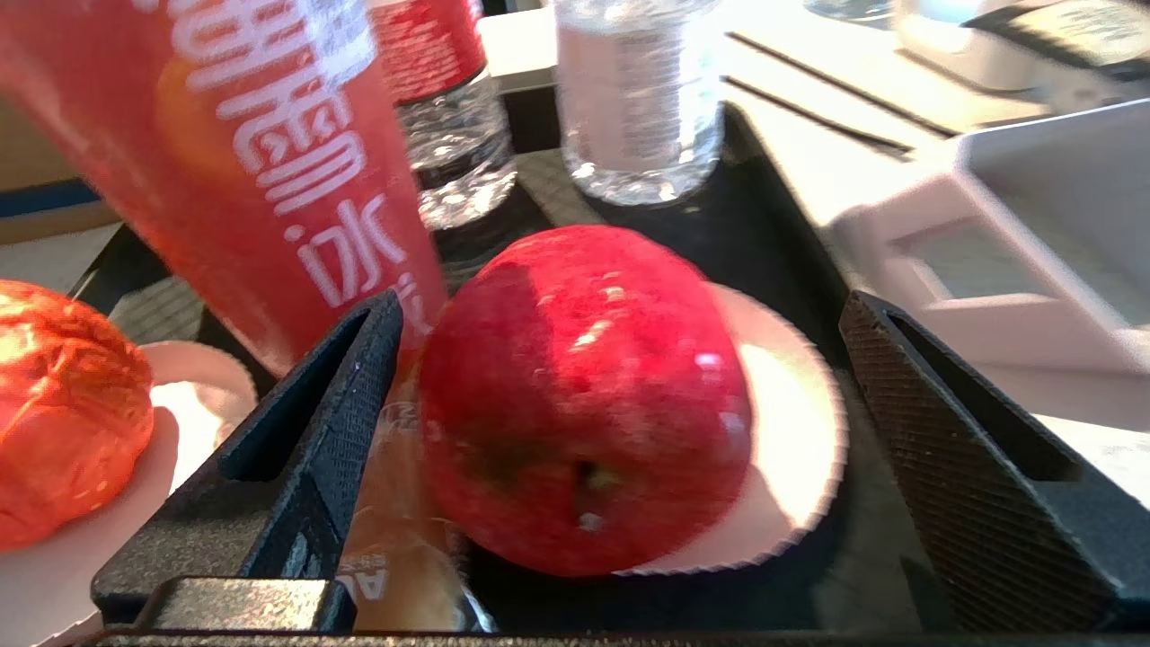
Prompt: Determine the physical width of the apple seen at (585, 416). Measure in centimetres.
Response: around 6.6 centimetres

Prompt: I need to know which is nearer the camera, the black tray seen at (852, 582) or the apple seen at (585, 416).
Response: the apple

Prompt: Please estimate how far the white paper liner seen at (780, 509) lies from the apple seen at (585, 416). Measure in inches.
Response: around 2.8 inches

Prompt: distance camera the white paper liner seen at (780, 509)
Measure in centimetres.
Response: around 14.8 centimetres

